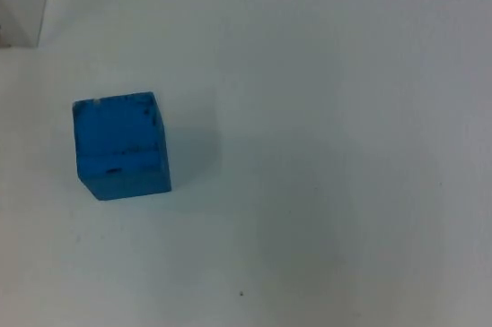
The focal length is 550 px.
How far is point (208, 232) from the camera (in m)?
0.358
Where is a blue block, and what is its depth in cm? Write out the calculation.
Position in the image: (119, 130)
Edge pixels: (114, 97), (126, 197)
Size in pixels = sqrt((126 - 114)^2 + (197 - 97)^2) = 101 px
True size: about 6.4 cm
Distance = focal length * true size / size in pixels = 550 * 6.4 / 101 = 34.9 cm
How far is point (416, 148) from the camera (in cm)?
36.7
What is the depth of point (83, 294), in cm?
35.0
